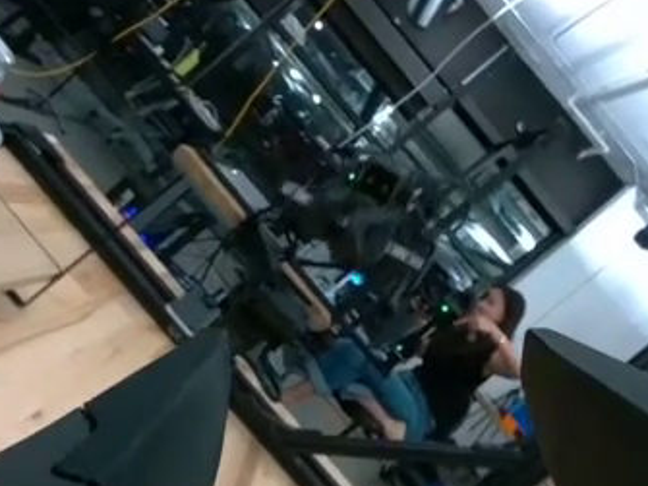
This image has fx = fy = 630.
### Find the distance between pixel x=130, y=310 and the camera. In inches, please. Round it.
29

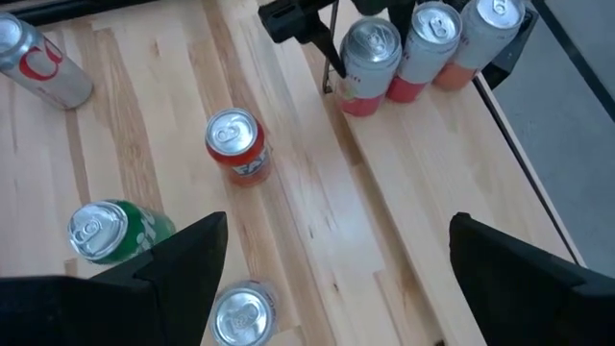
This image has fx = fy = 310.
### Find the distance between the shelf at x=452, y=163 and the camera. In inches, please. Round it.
17

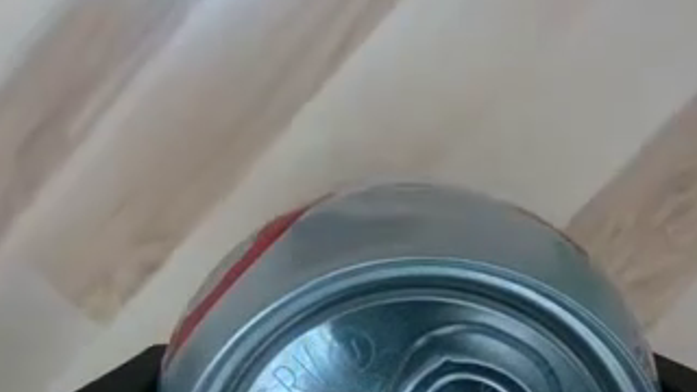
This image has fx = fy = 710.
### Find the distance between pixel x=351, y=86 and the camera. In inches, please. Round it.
9

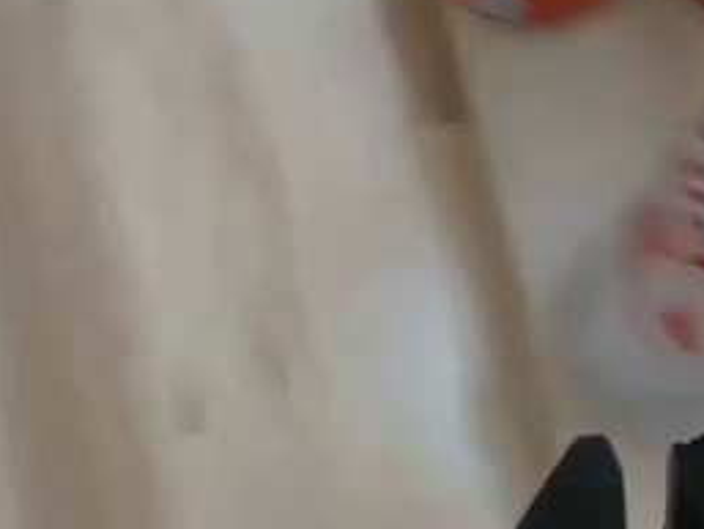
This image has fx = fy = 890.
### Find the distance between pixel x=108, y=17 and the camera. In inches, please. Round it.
12

